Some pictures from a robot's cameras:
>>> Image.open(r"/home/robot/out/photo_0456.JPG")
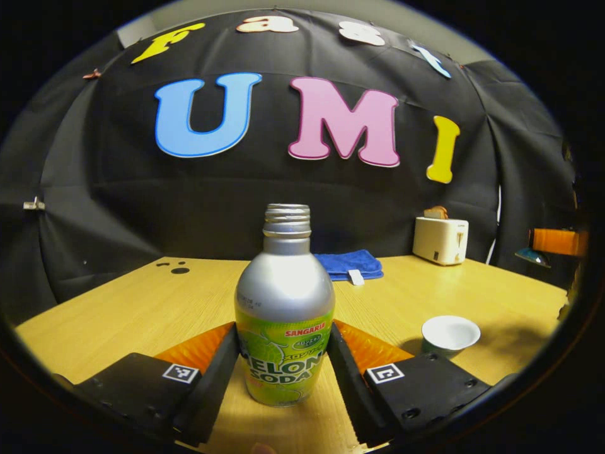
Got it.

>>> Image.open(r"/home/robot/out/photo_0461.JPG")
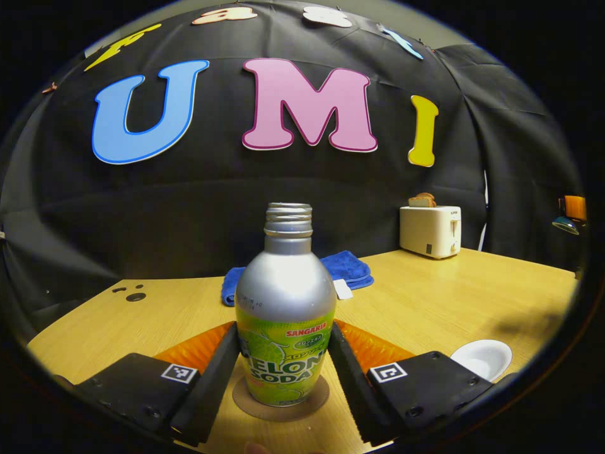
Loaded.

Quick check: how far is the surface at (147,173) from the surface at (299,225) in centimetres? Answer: 42.6
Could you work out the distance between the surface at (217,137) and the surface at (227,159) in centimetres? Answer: 6.4
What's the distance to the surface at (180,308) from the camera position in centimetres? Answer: 29.3
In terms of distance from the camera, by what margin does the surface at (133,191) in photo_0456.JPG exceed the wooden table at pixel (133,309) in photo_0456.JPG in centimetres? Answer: 21.6
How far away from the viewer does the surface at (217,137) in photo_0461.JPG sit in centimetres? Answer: 36.2
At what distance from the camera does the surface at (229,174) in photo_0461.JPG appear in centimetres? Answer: 39.5
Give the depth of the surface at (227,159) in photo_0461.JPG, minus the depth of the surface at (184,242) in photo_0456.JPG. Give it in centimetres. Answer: -14.3
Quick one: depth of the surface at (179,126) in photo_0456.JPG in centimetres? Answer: 41.3
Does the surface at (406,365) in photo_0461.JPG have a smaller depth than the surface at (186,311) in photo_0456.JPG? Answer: Yes
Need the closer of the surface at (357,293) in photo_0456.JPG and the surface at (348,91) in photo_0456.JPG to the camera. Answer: surface at (357,293) in photo_0456.JPG
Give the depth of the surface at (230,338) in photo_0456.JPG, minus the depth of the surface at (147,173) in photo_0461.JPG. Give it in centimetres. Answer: -22.8
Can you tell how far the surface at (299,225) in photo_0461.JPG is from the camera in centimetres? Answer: 10.4
